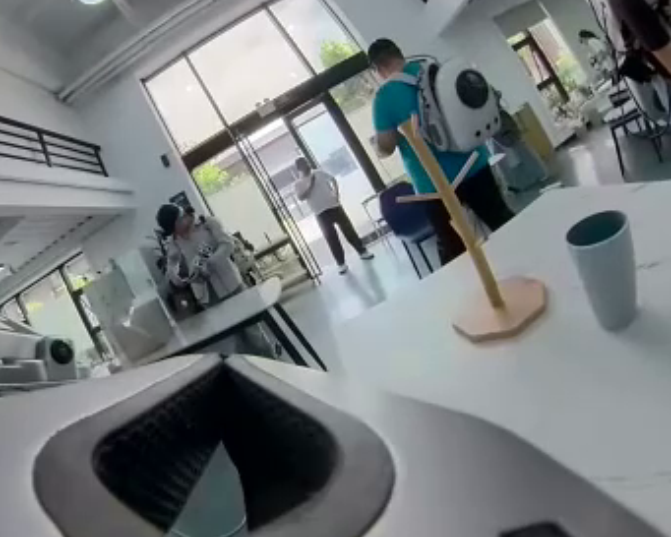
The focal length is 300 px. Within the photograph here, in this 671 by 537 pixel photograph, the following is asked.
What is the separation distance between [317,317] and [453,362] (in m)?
2.735

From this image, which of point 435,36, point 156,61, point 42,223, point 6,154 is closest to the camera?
point 6,154

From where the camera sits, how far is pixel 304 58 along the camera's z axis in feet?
12.767

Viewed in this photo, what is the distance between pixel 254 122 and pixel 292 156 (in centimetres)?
76.6

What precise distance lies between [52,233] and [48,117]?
5.643 ft

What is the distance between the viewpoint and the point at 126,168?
3495mm

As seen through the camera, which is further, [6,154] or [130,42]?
[130,42]

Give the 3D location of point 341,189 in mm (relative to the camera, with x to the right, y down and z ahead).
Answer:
(117, -1146, 4403)

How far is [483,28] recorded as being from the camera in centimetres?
386.8

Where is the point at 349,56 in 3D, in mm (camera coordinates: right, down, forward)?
(412, -3194, 4013)

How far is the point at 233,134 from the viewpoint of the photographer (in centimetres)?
391.7

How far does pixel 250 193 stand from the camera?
13.630ft

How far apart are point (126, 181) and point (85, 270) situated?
1.678 meters

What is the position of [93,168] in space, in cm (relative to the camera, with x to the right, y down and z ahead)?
(-337.8, -137.8, 312.0)

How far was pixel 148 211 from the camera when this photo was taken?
3.686 meters

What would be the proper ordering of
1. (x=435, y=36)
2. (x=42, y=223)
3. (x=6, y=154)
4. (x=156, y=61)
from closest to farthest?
(x=6, y=154)
(x=42, y=223)
(x=156, y=61)
(x=435, y=36)

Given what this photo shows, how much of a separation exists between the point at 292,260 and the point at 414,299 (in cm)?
374.7

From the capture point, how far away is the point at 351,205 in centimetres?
445.3

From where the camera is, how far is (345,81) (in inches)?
161.66

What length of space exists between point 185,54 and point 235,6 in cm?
109.5

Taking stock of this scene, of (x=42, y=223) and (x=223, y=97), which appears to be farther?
(x=223, y=97)

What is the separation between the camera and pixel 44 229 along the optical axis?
8.720 feet

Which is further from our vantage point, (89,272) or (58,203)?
(89,272)
